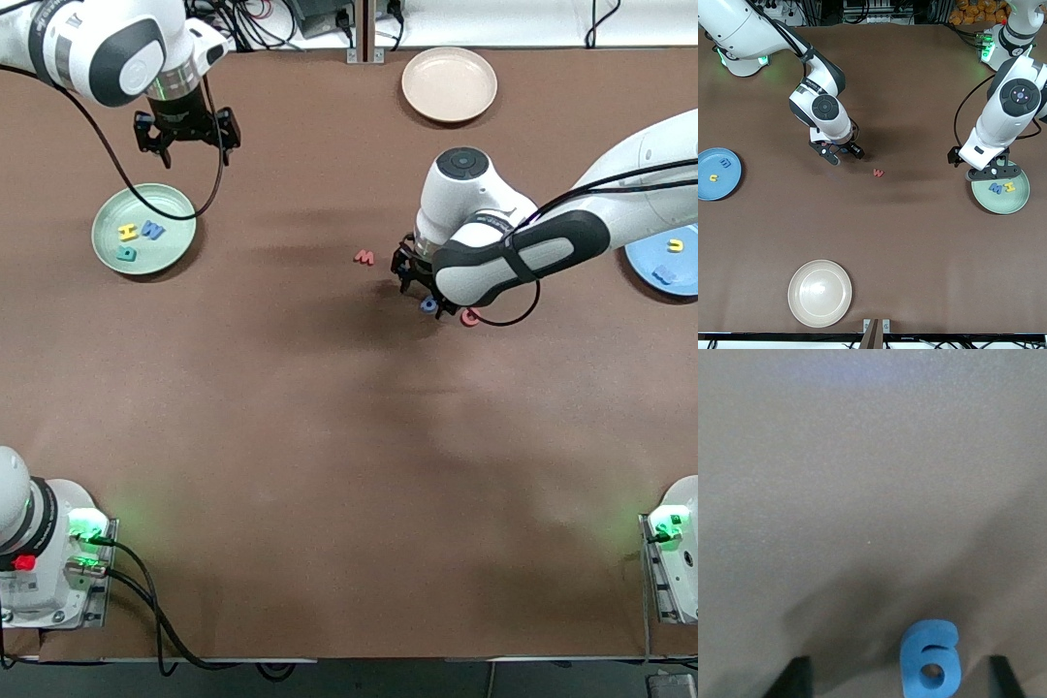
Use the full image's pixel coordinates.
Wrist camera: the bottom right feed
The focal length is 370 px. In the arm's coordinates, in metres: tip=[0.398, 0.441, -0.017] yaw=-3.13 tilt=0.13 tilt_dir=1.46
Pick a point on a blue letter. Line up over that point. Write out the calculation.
Blue letter: pixel (931, 660)
Spot straight below the gripper: (900, 667)
Error right in the picture ≈ 0.014 m
Error up in the picture ≈ 0.015 m
Picture right, in the arm's axes = (cos(yaw), sin(yaw)) = (cos(-3.13), sin(-3.13)) = (-1.000, -0.012)
Picture up, in the arm's axes = (-sin(yaw), cos(yaw)) = (0.012, -1.000)
Move = error right · picture right + error up · picture up = 0.014 · (-1.000, -0.012) + 0.015 · (0.012, -1.000) = (-0.014, -0.015) m
Goal = tip + move = (0.398, 0.441) + (-0.014, -0.015) = (0.384, 0.426) m
Distance to move = √((-0.014)² + (-0.015)²) = 0.021 m
Lined up to begin with (within 0.02 m)? 0.021 ≥ 0.02, so no
